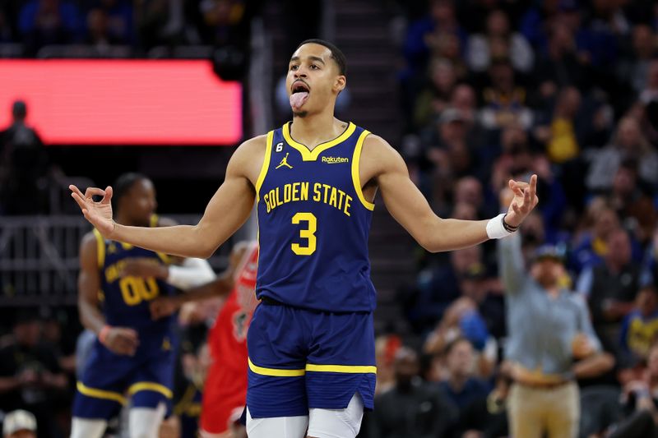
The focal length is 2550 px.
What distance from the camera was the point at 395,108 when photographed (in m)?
33.1

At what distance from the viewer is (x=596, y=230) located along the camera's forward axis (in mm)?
26875

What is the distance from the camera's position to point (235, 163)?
11.1m

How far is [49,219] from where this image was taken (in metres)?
28.8

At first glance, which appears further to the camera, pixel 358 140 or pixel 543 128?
pixel 543 128

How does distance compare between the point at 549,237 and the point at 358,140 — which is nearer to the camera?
the point at 358,140

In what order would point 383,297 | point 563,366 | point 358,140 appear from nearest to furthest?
point 358,140 < point 563,366 < point 383,297

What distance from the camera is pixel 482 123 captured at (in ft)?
102

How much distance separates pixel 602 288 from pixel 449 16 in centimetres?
898

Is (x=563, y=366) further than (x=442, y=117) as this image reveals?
No

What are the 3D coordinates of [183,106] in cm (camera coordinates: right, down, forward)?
(-166, -129, 2916)

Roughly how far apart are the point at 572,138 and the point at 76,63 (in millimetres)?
6355

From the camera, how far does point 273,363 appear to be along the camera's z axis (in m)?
10.6

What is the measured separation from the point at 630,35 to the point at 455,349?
12.5 meters

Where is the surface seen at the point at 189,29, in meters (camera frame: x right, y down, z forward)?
(-1.74, -2.37, 31.77)

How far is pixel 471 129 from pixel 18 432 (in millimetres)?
11847

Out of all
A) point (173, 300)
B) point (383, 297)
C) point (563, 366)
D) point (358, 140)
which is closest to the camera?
point (358, 140)

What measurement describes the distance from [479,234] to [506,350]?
1174 centimetres

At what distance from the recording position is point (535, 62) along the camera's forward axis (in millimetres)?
33500

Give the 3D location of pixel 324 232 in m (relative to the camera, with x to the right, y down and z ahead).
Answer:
(-0.02, 0.06, 10.66)

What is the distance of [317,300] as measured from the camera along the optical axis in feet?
34.8

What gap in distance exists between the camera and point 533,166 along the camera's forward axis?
1144 inches

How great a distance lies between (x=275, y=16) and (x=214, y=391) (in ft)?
56.8
